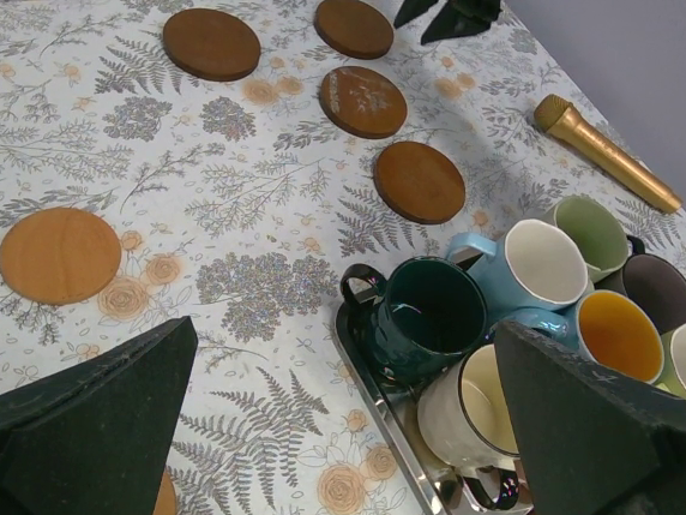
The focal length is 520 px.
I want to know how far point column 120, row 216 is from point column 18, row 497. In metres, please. approx. 0.429 metres
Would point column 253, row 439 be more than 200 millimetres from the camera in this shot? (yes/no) yes
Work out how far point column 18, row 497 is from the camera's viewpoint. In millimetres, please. approx. 71 millimetres
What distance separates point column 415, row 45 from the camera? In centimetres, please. approx. 72.7 centimetres
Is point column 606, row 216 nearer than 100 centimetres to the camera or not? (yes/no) yes
